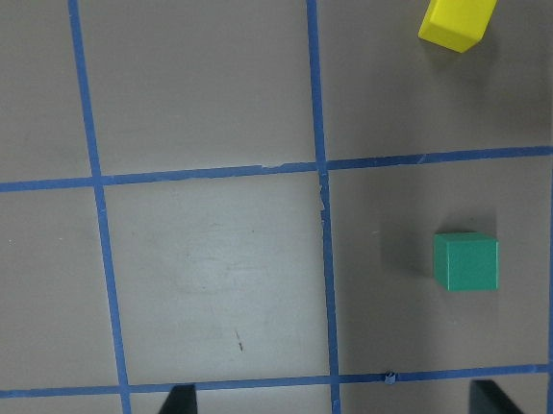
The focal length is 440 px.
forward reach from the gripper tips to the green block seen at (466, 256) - 26.9 cm
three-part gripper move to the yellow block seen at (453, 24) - 12.8 cm to the right, 21.6 cm up and 25.6 cm forward
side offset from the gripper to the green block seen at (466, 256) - 15.3 cm to the right
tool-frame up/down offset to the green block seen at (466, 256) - 0.5 cm up
